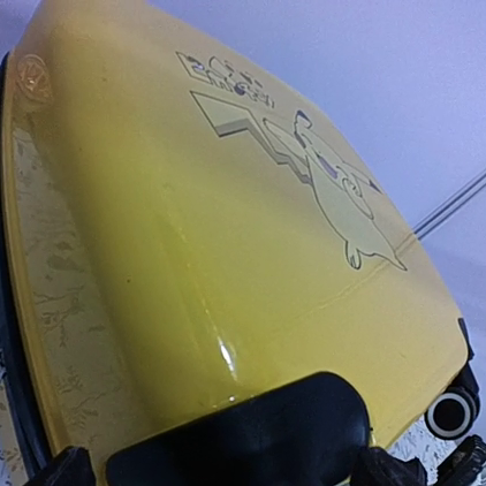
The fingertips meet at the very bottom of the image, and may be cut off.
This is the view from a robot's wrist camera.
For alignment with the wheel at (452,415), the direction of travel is right.
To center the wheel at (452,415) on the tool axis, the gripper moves 22.8 centimetres to the right and 18.3 centimetres down.
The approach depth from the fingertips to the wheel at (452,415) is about 17.3 centimetres.
